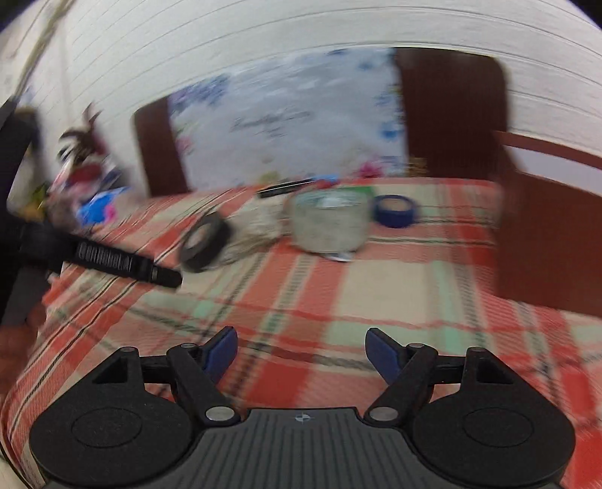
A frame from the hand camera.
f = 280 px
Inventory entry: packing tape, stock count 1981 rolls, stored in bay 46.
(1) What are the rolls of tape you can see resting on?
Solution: A table with a checked cloth
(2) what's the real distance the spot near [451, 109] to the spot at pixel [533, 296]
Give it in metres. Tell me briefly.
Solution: My estimate is 0.354 metres.
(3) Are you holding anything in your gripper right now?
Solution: No, my gripper is open and empty.
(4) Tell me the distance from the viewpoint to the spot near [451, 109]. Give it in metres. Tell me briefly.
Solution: I'd say 0.360 metres.
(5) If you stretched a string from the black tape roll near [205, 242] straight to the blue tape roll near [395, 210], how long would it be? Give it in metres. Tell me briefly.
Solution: That's roughly 0.217 metres.
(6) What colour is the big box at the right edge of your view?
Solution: Brown
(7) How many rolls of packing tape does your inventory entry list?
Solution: The entry lists 1981 rolls of packing tape.
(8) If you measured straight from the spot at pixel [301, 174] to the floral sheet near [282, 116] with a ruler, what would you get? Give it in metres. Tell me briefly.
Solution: Best guess: 0.118 metres.
